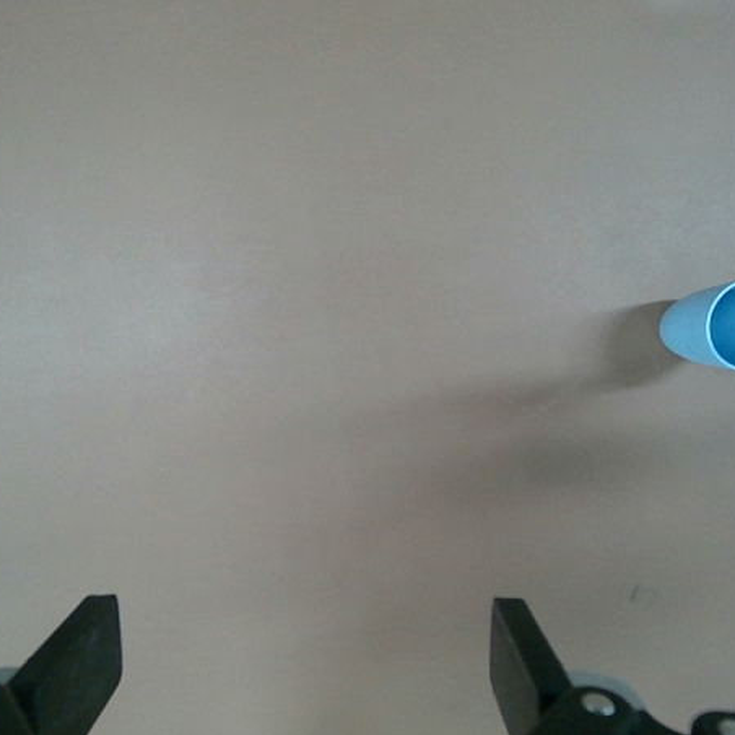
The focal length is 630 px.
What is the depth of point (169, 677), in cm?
65.6
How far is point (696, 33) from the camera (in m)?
0.593
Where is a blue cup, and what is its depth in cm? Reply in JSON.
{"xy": [706, 329], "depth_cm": 52.2}
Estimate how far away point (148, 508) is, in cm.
63.7
